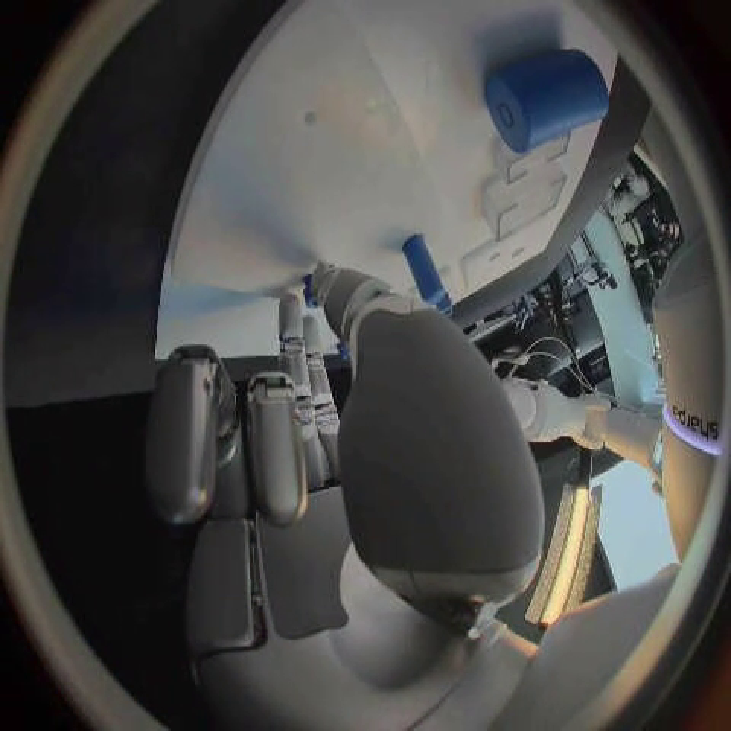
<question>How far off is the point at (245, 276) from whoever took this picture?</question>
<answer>0.108 metres</answer>
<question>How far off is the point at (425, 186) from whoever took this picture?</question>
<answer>0.102 metres</answer>
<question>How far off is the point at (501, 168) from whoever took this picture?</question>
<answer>0.089 metres</answer>
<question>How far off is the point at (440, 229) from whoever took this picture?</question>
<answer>0.145 metres</answer>
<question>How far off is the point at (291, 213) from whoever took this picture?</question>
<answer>0.087 metres</answer>
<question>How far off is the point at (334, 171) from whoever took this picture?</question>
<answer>0.077 metres</answer>
